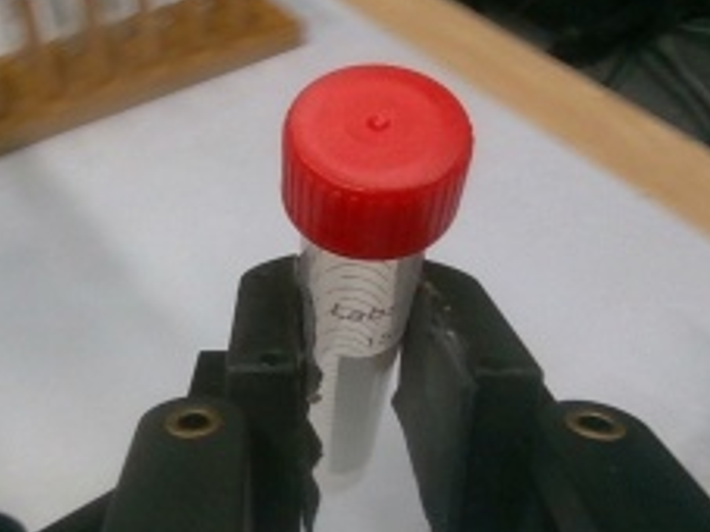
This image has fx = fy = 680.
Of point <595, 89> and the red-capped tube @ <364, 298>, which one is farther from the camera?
point <595, 89>
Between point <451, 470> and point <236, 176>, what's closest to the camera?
point <451, 470>
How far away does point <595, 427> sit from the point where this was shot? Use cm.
about 7.3 centimetres
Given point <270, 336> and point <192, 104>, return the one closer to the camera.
point <270, 336>
